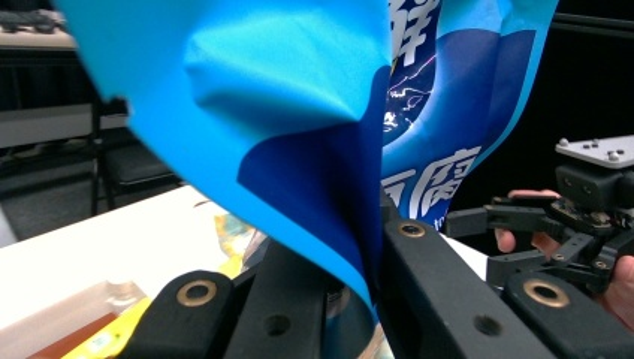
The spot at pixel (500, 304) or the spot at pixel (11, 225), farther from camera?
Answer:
The spot at pixel (11, 225).
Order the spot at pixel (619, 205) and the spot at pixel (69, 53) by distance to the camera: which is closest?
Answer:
The spot at pixel (619, 205).
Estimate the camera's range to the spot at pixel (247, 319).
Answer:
Roughly 53 mm.
